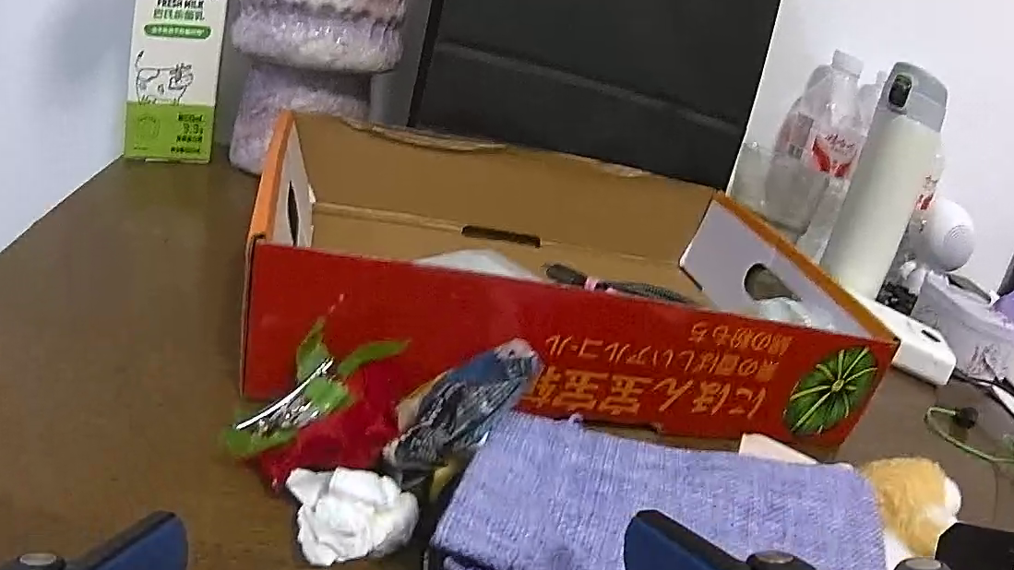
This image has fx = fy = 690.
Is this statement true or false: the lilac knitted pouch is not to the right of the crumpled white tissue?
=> false
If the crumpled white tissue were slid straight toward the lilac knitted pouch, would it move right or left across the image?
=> right
